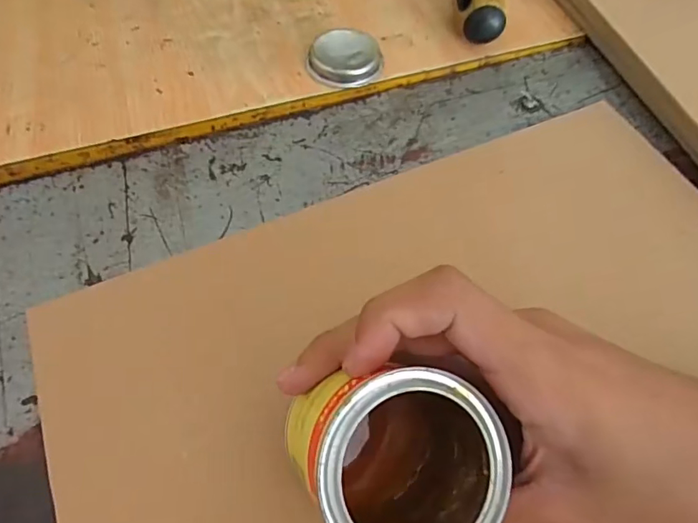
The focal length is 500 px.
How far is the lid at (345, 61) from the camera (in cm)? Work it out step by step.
Opposite edges: (306, 57), (383, 58)
Physical span ≈ 4.9 cm
Span in pixels = √((383 − 306)² + (58 − 57)²) = 77 px
Distance from the camera = focal length × physical span ÷ span in pixels = 500 × 4.9 ÷ 77 = 31.8 cm
